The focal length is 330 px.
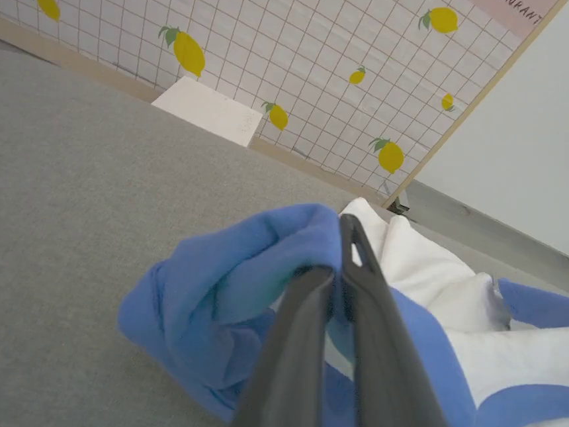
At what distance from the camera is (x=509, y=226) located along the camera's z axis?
4.110 feet

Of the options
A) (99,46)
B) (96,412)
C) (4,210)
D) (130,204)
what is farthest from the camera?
(99,46)

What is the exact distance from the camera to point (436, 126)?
82.9 cm

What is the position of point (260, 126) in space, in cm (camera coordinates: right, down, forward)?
(-6.7, -24.8, 93.1)

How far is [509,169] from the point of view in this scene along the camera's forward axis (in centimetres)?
108.0

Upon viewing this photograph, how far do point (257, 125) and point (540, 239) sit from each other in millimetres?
1281

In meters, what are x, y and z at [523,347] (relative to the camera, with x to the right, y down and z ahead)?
(0.157, 0.089, 0.196)

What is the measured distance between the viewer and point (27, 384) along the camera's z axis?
189mm

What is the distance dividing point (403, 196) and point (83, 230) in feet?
3.19

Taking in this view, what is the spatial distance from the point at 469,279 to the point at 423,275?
0.196 ft

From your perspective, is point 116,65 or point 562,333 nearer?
point 562,333

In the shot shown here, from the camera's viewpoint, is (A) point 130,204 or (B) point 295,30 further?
(B) point 295,30

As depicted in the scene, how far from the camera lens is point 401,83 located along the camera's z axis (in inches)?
30.45

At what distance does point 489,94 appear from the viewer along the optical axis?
3.017 feet

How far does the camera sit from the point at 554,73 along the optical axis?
33.25 inches

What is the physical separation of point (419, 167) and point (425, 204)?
0.37 metres

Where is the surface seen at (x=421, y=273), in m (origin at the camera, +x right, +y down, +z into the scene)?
(0.156, 0.068, 0.357)

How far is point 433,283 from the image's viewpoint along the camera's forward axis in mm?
352

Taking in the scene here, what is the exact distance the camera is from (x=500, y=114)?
95.6 cm

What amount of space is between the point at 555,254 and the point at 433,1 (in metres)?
1.42

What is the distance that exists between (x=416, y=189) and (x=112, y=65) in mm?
1098

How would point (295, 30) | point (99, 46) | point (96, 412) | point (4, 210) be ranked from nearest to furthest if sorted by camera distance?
point (96, 412) → point (4, 210) → point (295, 30) → point (99, 46)

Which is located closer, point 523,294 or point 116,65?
point 523,294
